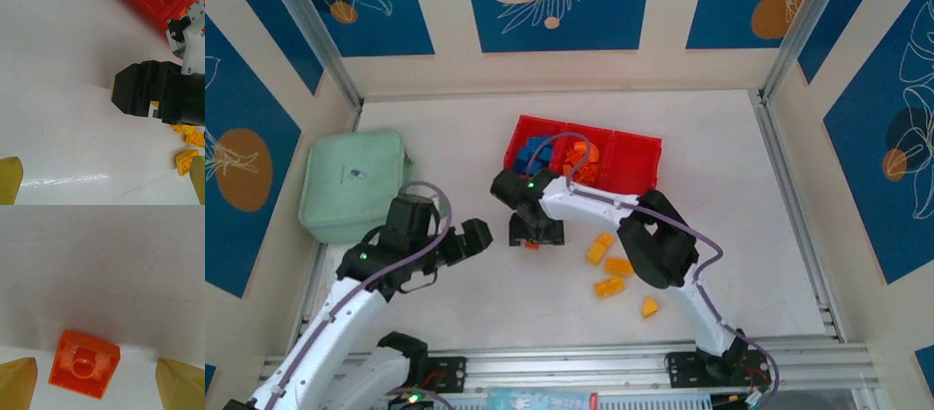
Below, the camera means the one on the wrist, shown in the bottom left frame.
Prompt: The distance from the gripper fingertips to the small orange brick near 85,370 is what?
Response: 7 millimeters

